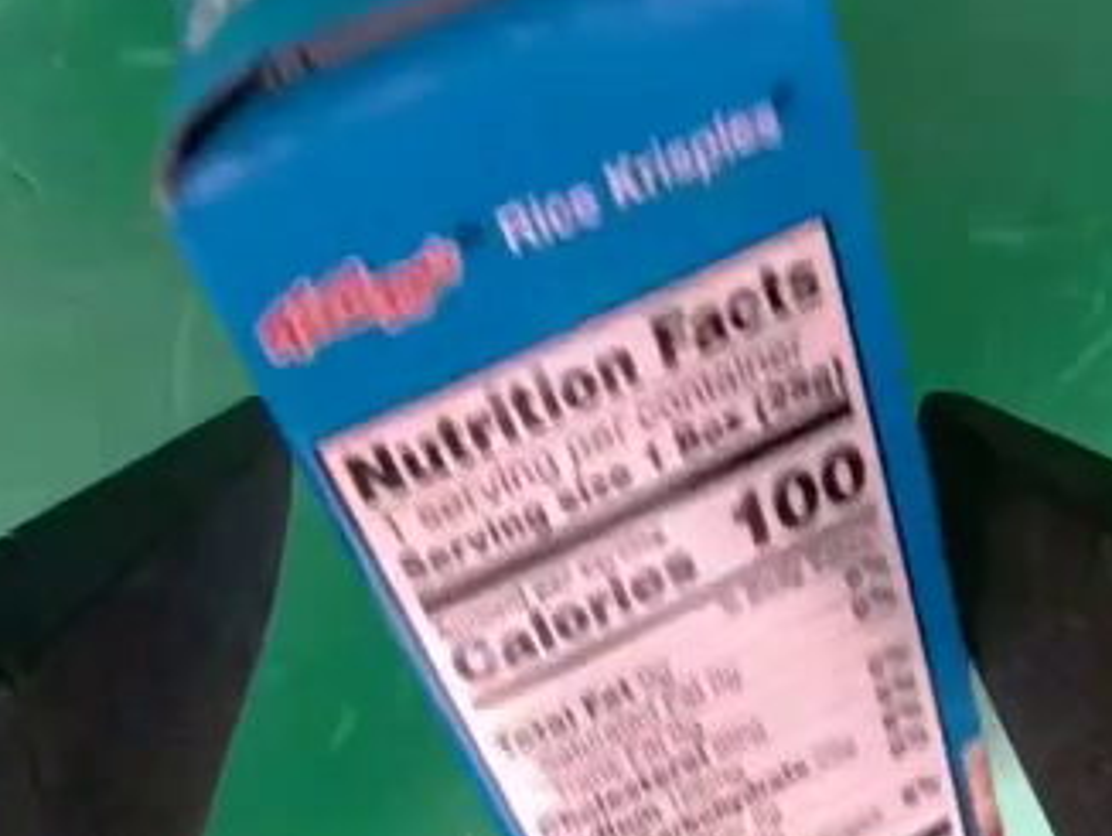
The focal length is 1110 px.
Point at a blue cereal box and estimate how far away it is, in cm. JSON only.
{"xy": [520, 199], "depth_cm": 7.1}
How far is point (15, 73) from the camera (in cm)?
12.9
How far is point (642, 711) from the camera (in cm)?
9.0
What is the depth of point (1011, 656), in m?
0.091
